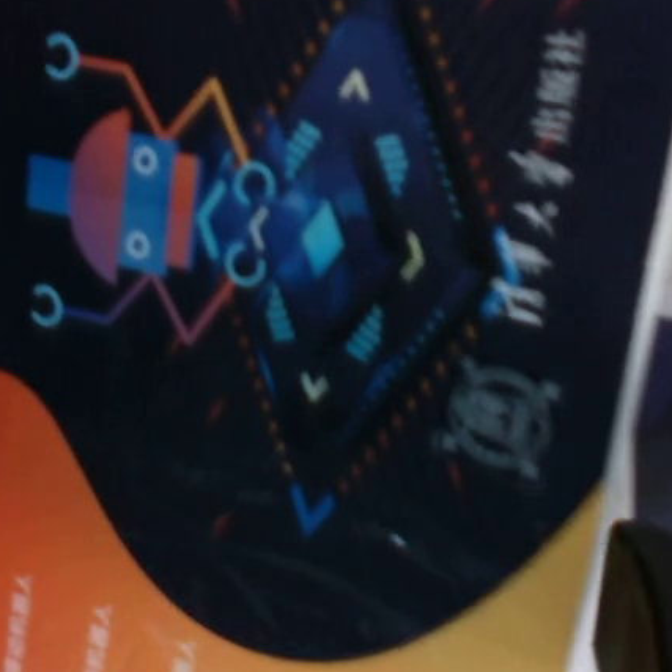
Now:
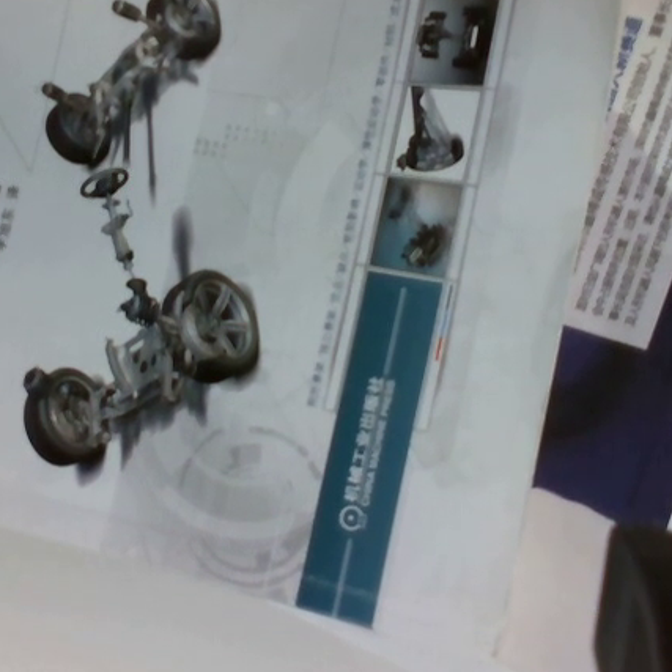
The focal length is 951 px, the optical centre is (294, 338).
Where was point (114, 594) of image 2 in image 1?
out of view
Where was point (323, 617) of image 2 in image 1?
out of view
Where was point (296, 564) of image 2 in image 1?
out of view
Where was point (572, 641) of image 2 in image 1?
out of view
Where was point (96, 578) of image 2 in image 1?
out of view
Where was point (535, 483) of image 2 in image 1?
hidden
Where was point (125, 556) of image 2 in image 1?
out of view
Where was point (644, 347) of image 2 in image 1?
out of view
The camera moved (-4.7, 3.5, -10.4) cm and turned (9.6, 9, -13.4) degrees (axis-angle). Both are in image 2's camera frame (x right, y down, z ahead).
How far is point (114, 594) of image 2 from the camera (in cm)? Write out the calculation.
Match in image 1: out of view, so can't triangulate
Depth by eye ~ 29.5 cm
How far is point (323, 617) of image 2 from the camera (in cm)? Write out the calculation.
Match in image 1: out of view, so can't triangulate
Depth by eye ~ 25.3 cm
